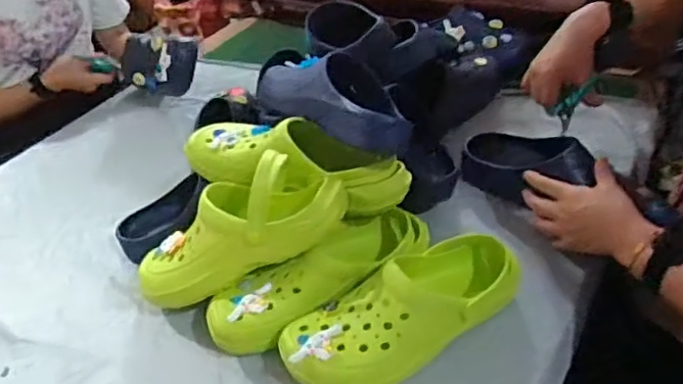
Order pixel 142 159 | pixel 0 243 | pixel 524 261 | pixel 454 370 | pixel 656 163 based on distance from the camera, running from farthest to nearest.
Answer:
pixel 656 163
pixel 142 159
pixel 0 243
pixel 524 261
pixel 454 370

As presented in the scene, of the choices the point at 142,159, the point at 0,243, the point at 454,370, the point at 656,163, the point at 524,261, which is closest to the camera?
the point at 454,370

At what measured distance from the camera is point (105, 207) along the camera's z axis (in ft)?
2.953

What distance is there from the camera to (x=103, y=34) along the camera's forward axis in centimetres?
130.5

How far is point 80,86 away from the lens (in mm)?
1135

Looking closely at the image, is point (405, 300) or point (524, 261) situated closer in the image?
point (405, 300)

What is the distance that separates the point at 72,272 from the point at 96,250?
4.2 cm

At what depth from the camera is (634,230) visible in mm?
603

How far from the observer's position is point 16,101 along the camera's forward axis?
1135mm

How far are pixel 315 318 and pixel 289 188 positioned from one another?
0.567 ft

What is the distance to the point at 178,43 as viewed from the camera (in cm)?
99.5

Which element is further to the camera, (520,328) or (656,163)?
(656,163)

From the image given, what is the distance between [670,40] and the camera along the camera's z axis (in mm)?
812

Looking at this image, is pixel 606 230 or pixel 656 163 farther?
pixel 656 163

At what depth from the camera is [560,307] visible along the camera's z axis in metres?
0.655

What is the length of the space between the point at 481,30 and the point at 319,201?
0.548 metres

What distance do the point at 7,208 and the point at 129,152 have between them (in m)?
0.204

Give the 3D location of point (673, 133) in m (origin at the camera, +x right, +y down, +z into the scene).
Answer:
(0.601, -0.106, 1.054)

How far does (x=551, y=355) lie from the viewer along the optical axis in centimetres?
63.2

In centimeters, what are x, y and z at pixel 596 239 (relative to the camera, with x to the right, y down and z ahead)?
(27.8, 5.2, 63.5)

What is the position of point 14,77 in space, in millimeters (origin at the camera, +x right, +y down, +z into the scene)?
(-637, -224, 1166)

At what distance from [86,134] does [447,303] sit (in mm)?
789

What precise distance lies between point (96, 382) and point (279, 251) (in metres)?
0.259
